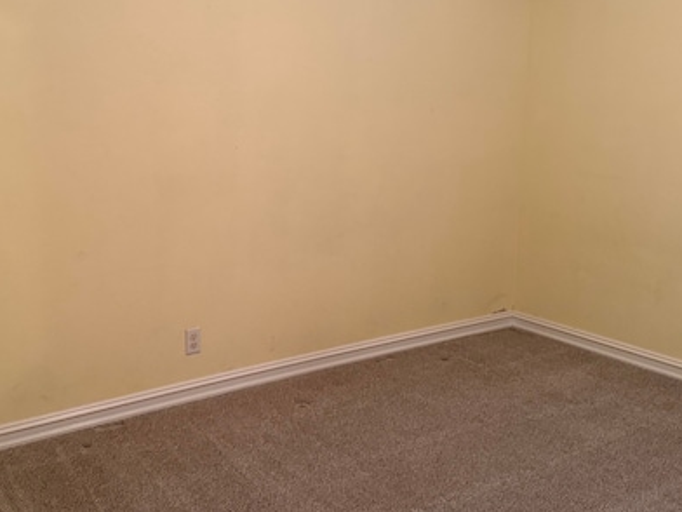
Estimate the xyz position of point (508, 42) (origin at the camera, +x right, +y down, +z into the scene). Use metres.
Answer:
(0.86, -1.10, 4.00)

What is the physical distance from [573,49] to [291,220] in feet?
5.60

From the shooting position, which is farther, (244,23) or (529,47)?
(529,47)

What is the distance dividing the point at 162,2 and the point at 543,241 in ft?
7.85

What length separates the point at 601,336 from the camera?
398 cm

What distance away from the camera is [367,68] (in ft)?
11.5

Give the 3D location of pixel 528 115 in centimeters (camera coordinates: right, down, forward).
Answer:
(99, -75, 416)

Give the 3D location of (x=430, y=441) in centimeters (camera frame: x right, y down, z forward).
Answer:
(33, 69, 295)

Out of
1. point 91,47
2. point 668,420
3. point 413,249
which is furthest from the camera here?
point 413,249

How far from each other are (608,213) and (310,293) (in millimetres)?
1533

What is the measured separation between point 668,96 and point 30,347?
2.93 m

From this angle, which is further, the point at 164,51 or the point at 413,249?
the point at 413,249

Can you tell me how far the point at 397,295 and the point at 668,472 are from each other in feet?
4.79

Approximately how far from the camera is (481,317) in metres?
4.23

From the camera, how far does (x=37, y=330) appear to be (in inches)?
109

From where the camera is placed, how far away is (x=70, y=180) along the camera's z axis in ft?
8.97

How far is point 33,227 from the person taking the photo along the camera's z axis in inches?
106

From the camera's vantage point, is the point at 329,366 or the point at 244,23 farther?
the point at 329,366

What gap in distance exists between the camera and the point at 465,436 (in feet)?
9.87

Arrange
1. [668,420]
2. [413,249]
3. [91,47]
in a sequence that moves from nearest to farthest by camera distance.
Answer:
[91,47]
[668,420]
[413,249]

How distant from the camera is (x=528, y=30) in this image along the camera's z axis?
4.07 metres

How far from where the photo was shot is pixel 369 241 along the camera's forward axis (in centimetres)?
369

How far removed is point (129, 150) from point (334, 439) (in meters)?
1.35
